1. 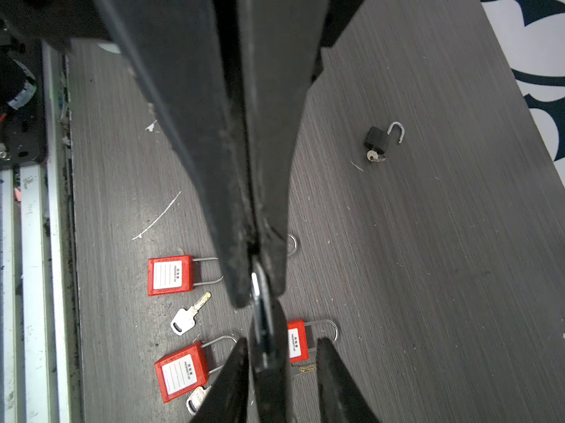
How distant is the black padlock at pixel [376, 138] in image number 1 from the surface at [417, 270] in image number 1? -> around 18.4 centimetres
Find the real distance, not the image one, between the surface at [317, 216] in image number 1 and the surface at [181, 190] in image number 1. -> around 18.4 centimetres
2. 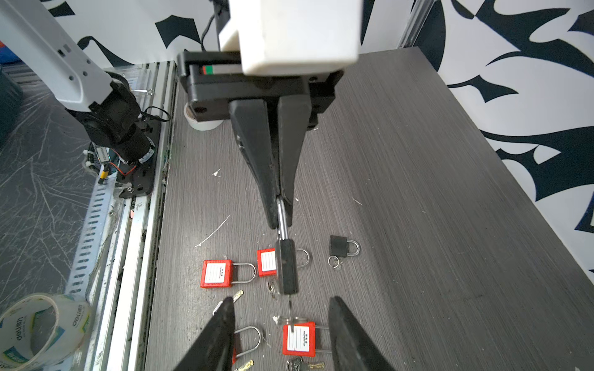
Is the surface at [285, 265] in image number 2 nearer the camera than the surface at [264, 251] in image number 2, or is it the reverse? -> the surface at [285, 265] in image number 2
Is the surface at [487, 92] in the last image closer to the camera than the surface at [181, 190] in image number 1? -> no
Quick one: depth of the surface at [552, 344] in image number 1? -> around 31.9 centimetres
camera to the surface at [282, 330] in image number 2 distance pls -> around 31.2 centimetres
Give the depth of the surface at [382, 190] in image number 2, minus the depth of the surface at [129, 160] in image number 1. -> 10.1 centimetres
